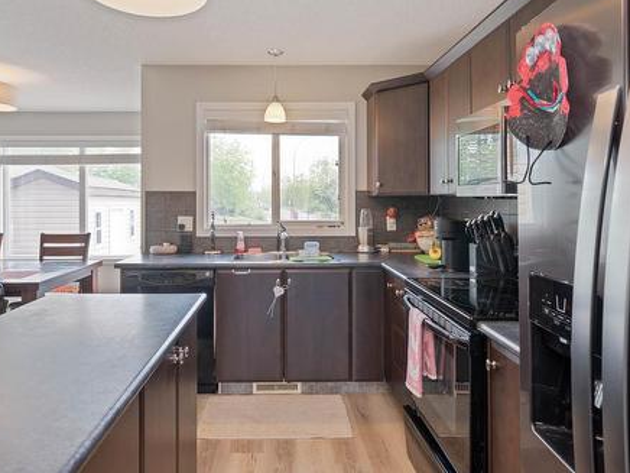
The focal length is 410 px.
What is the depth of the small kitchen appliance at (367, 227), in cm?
345.5
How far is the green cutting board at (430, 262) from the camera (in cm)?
286.4
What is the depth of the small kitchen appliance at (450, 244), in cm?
261.7
